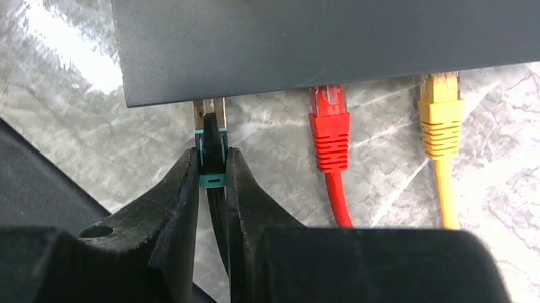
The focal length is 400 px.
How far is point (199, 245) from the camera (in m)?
0.163
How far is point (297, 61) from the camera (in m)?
0.127
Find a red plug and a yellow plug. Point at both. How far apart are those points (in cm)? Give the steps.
Red plug: at (329, 118), depth ≈ 14.8 cm
Yellow plug: at (441, 107), depth ≈ 14.7 cm
Difference across the image ≈ 4.2 cm
Depth difference = 14.8 - 14.7 = 0.1 cm
Total distance = √(difference across the image² + depth difference²) = √(4.2² + 0.1²) = 4.2 cm
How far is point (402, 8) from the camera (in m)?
0.127
